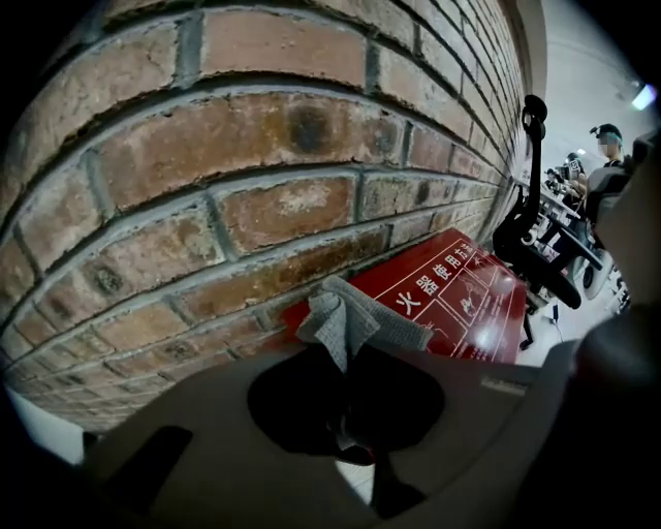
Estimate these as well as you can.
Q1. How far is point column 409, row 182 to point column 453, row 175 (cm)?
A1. 14.1 centimeters

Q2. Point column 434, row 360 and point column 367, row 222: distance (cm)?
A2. 14.2 centimeters

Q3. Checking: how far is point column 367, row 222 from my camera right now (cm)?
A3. 16.7 centimeters

